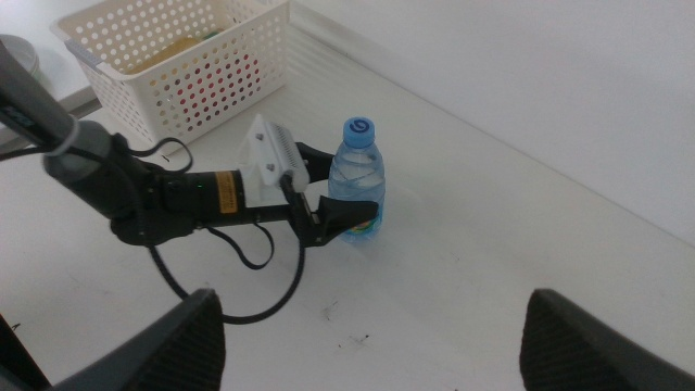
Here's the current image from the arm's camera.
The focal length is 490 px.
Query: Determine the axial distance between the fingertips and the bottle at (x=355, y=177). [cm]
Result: 37.2 cm.
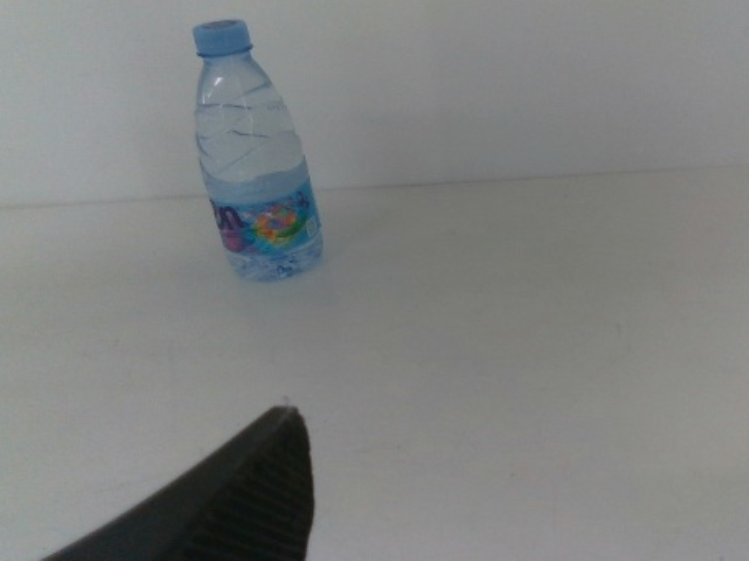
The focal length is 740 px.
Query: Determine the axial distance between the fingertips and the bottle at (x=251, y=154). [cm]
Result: 36.8 cm.
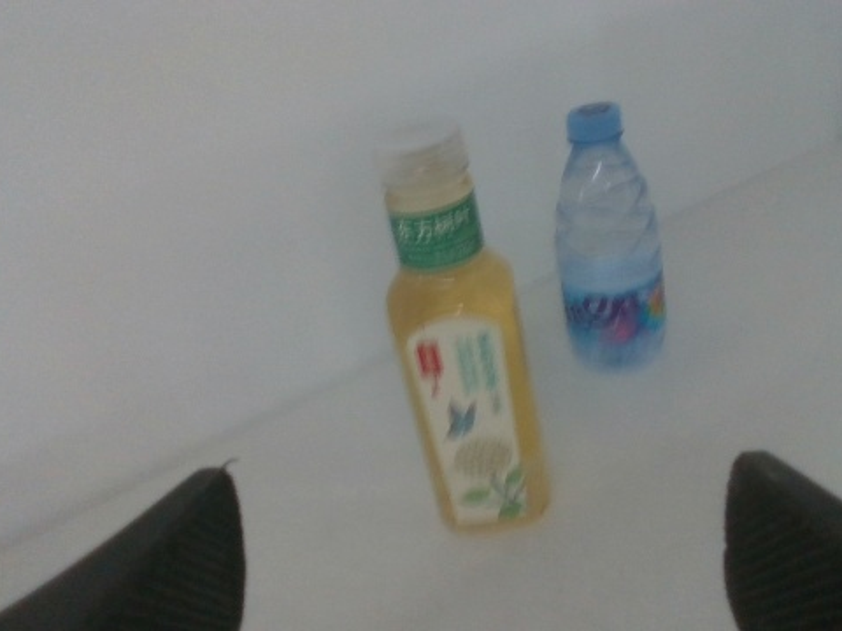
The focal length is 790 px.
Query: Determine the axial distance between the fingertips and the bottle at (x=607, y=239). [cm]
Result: 35.3 cm.
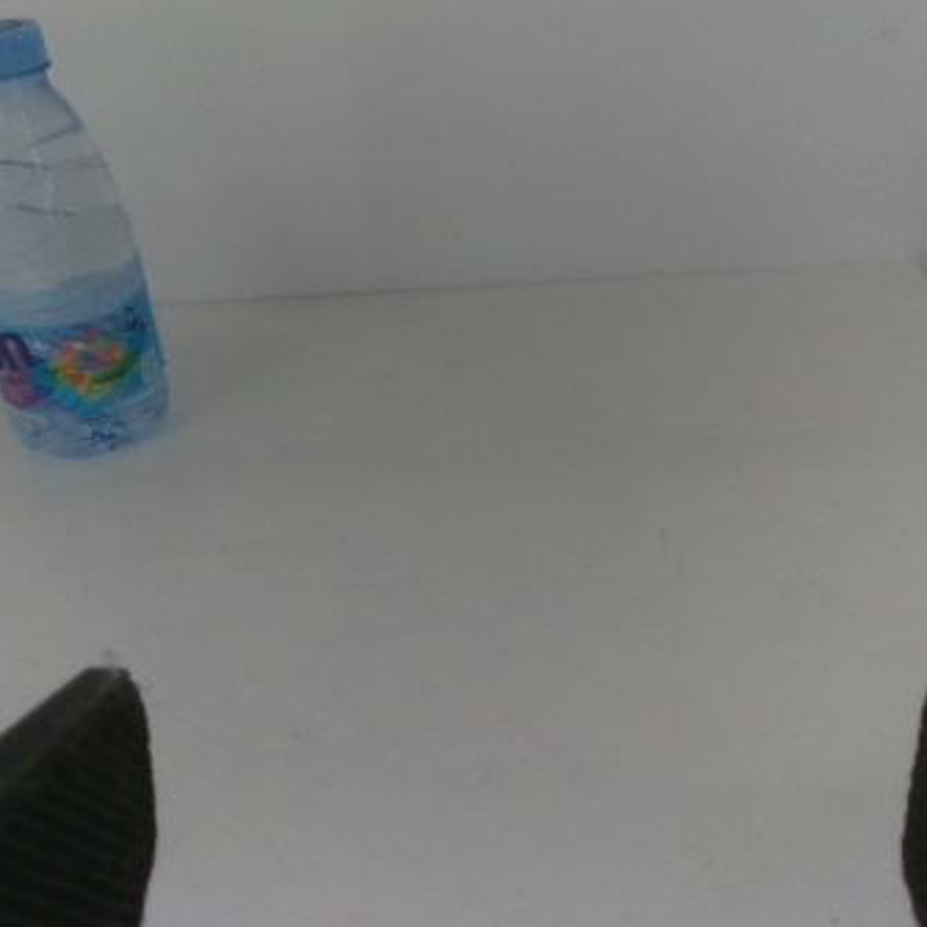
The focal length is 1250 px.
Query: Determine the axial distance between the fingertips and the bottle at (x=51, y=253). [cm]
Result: 36.8 cm.
